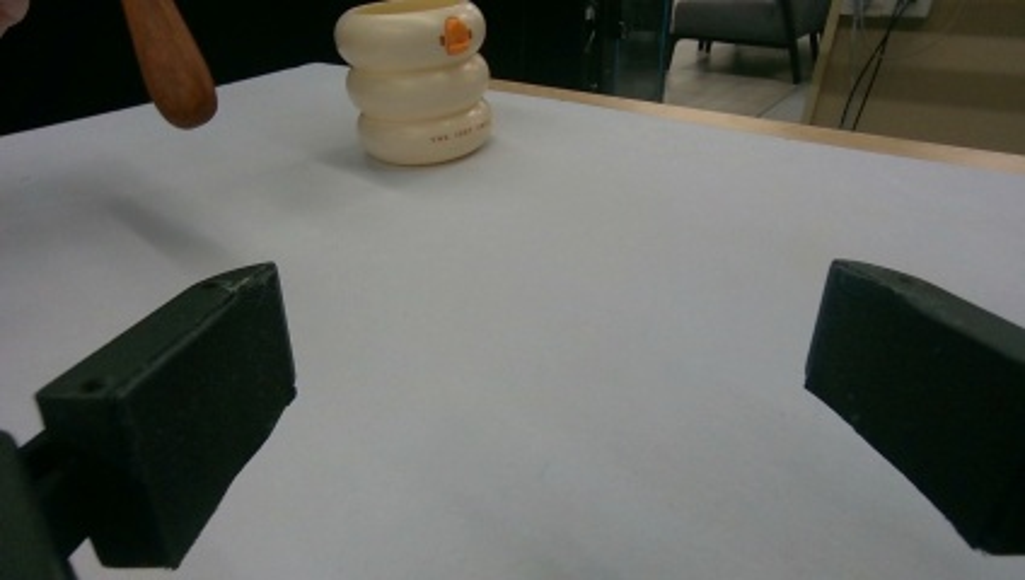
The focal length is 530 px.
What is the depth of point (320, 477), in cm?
17.0
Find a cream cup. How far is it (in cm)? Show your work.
Position in the image: (400, 35)
Edges: (334, 36), (484, 36)
Size in pixels = 484 - 334 = 150 px
Real size ~ 9.9 cm
Depth = focal length * real size / size in pixels = 530 * 9.9 / 150 = 35.0 cm
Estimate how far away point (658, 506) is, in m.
0.154
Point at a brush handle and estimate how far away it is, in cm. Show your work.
Position in the image: (175, 73)
Edges: (140, 69), (195, 51)
Size in pixels = sqrt((195 - 140)**2 + (69 - 51)**2) = 58 px
Real size ~ 2.7 cm
Depth = focal length * real size / size in pixels = 530 * 2.7 / 58 = 24.7 cm
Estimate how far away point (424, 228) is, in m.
0.306
